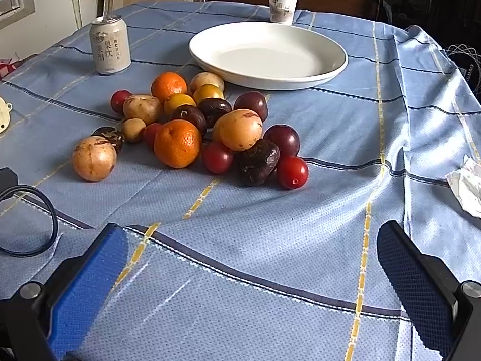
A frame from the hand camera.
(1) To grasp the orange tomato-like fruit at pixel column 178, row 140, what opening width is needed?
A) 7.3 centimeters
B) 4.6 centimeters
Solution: B)
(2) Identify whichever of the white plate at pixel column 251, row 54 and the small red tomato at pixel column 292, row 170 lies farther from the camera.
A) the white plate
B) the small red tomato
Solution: A)
